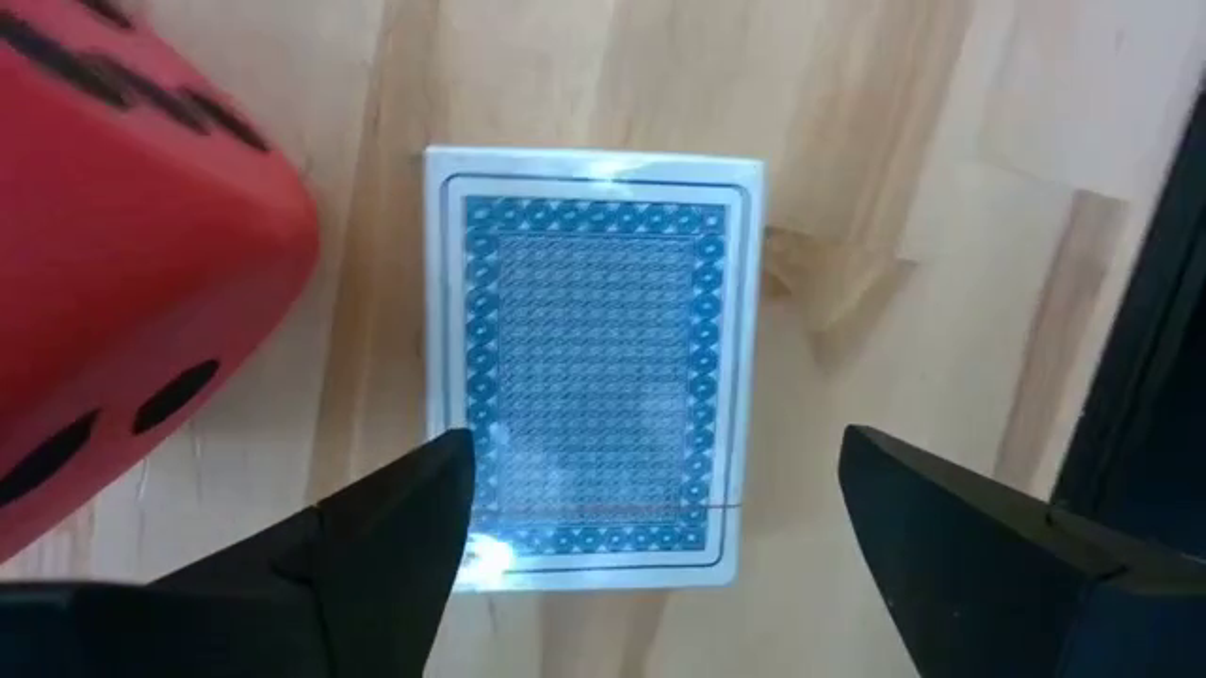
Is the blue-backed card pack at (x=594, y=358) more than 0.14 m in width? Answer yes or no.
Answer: No
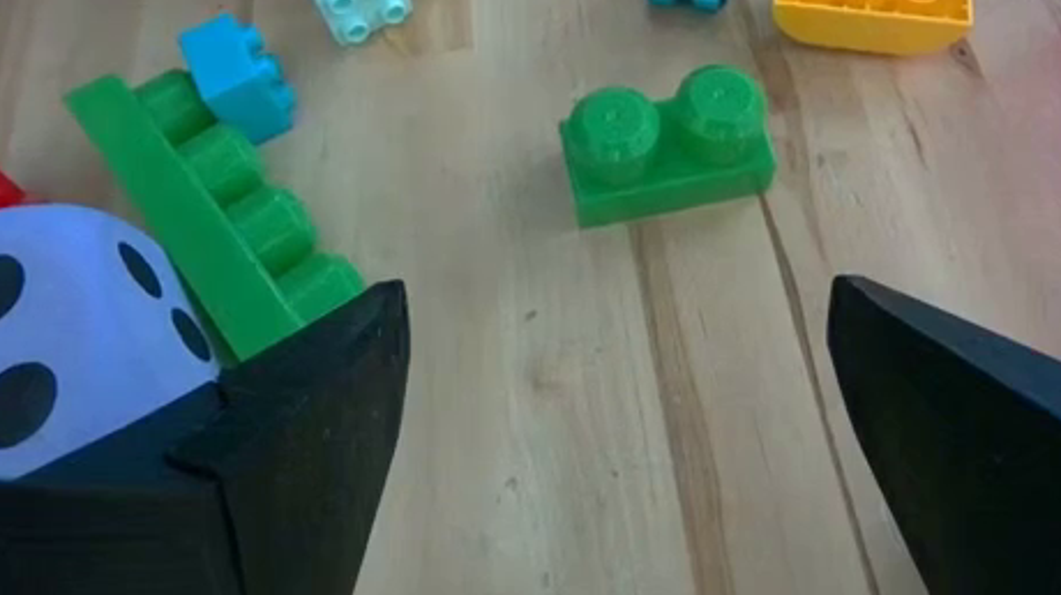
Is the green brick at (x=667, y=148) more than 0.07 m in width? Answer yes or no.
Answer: No
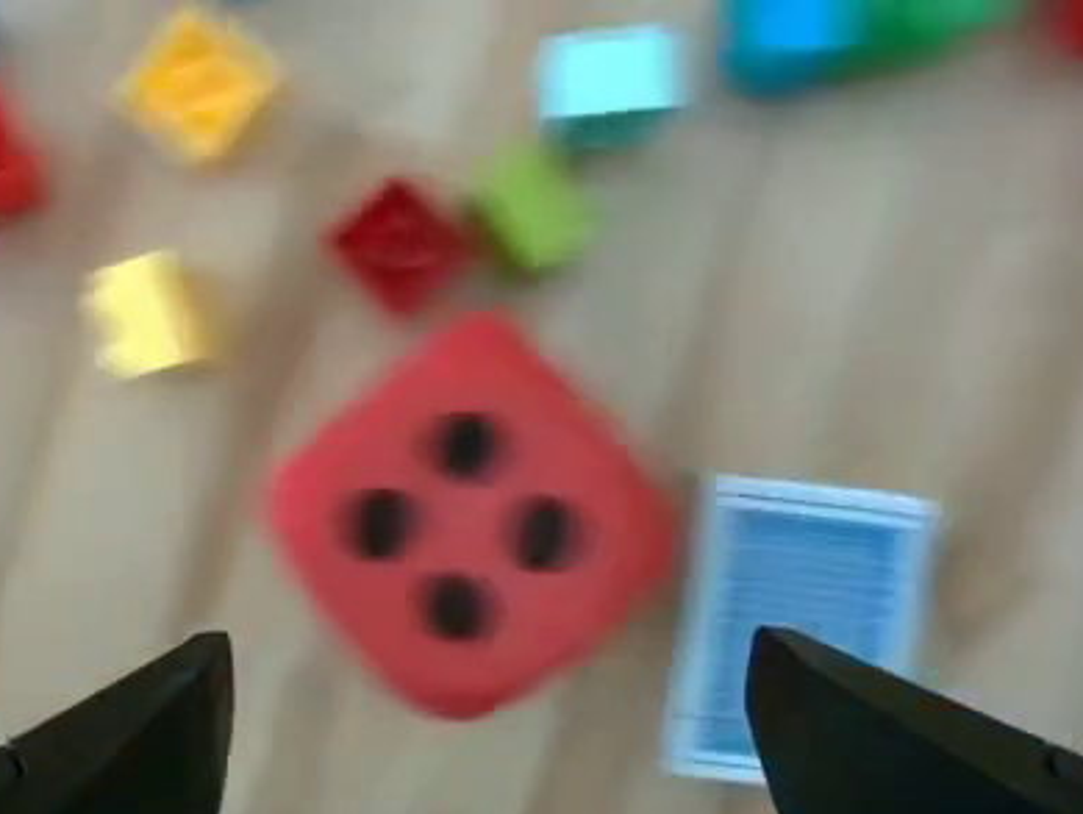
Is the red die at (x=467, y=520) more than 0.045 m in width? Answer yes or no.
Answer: Yes
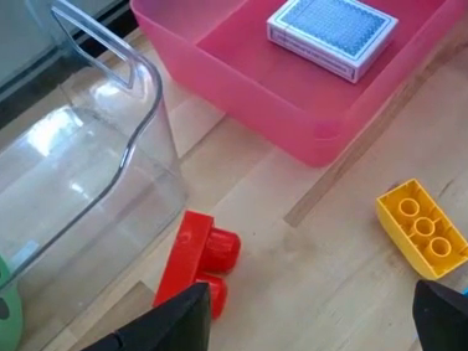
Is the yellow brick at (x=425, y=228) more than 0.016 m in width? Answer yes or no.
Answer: Yes
